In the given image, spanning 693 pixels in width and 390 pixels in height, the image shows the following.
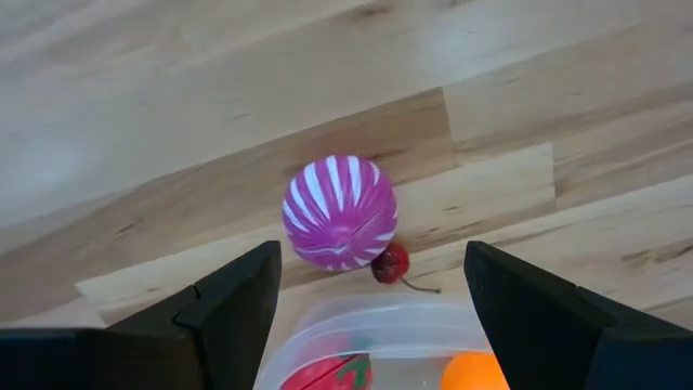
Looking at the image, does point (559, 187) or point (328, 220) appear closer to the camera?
point (328, 220)

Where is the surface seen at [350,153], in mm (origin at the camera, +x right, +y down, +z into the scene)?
(0, -23, 178)

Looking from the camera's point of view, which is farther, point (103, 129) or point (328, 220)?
point (103, 129)

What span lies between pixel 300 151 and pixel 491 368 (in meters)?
0.169

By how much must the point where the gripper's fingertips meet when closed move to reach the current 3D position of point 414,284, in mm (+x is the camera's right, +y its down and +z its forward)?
(30, 34, 105)

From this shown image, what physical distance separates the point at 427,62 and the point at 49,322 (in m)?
0.270

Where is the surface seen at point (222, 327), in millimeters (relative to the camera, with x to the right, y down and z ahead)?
(-24, 24, 65)

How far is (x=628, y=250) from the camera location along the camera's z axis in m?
0.211

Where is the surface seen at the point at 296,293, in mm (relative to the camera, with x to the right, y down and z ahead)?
(-33, 58, 215)

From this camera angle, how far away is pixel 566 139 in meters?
0.179

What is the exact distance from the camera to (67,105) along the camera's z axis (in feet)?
0.534

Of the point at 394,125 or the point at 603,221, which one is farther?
the point at 603,221

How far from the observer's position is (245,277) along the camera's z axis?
0.252 ft

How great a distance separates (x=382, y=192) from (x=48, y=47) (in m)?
0.160

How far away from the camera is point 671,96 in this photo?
171 millimetres

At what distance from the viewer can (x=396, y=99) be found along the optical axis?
167 millimetres

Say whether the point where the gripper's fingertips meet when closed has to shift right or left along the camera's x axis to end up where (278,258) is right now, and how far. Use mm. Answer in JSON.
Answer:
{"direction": "left", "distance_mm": 31}

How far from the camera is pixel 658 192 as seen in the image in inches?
7.65

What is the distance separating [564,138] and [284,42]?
5.76 inches

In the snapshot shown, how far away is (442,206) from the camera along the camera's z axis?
19.3cm

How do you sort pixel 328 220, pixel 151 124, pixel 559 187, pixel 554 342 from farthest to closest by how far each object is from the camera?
pixel 559 187, pixel 151 124, pixel 328 220, pixel 554 342

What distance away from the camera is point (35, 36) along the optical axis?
5.91 inches

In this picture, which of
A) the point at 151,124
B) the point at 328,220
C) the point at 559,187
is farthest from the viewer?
the point at 559,187

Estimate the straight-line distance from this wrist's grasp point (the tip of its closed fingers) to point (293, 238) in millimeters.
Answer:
57

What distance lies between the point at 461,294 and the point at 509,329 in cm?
14.3

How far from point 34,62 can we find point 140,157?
2.25 inches

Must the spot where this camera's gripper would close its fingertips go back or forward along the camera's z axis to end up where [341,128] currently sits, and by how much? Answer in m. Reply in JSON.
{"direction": "forward", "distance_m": 0.063}
